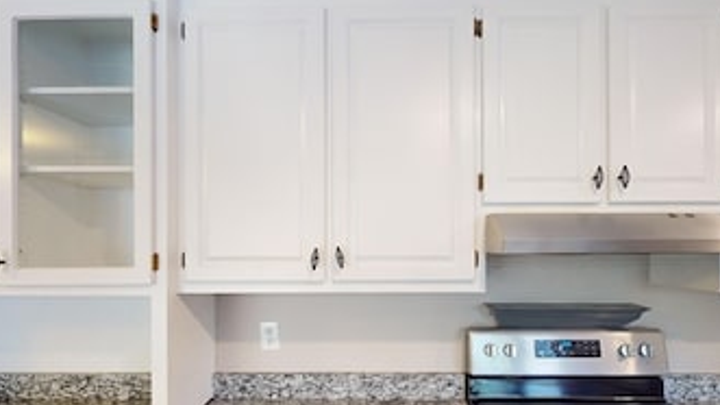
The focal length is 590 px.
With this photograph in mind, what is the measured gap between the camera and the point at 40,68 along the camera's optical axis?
5.81ft

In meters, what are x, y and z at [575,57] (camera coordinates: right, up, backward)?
(0.65, 0.43, -1.78)

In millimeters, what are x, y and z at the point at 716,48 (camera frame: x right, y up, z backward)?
(1060, 450, -1761)

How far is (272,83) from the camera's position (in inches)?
70.9

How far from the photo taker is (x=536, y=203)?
1.75 m

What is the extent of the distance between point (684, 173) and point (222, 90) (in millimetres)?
1398

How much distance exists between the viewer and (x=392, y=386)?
2065 millimetres

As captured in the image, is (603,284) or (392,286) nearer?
(392,286)

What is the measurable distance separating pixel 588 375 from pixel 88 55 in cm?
189

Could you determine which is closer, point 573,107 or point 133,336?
point 573,107

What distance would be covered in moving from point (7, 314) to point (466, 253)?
1682 millimetres

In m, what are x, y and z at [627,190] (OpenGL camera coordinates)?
(0.80, 0.03, -1.74)

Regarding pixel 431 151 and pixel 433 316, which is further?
pixel 433 316

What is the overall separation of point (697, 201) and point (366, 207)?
981 mm

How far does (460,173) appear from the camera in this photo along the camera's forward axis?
5.80 ft

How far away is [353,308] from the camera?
210 centimetres

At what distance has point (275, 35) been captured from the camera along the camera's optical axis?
1.81 meters

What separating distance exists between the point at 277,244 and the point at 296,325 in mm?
471

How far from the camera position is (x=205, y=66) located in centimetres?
181

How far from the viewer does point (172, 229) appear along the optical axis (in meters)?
1.73

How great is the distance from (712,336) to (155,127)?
2017mm
